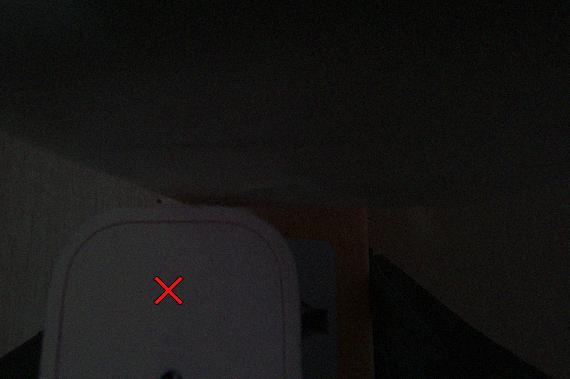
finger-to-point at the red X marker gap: 5.6 centimetres
